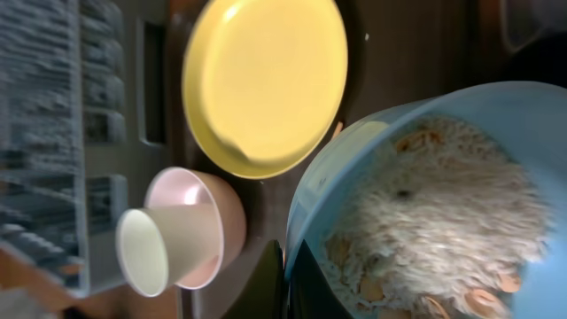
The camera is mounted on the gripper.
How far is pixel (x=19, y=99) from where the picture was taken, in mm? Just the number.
568
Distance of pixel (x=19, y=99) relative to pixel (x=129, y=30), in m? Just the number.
0.426
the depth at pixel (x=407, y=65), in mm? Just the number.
202
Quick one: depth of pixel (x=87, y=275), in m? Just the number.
0.299
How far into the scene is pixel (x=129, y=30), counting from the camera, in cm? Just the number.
32.5
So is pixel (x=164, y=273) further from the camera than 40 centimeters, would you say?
No.
